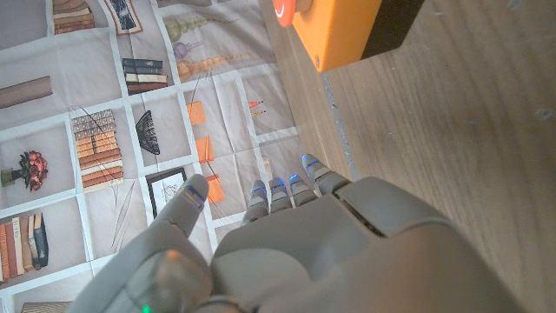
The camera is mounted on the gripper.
Query: Work out which of the button box at pixel (348, 25) and the surface at (55, 54) is closer to the camera.
Result: The button box at pixel (348, 25).
Query: Which sits in front relative to the camera, the surface at (478, 207) or the surface at (252, 24)?
Result: Pretty sure it's the surface at (478, 207).
Query: Which is the more faraway one, the surface at (78, 49) or the surface at (324, 110)?
Result: The surface at (78, 49) is more distant.
Query: How far off is the surface at (67, 115) from whoever took this picture? In centimeters, please. A rough figure will do.
Result: I'd estimate 51 cm.
Query: Give me the range from the camera to the surface at (59, 199). In centimeters, please. A rough figure will do.
Result: Around 49 cm.
Query: I'd like to know the distance between the button box at pixel (348, 25) and the surface at (59, 199). In centimeters, please. A rough figure will do.
Result: Just about 71 cm.
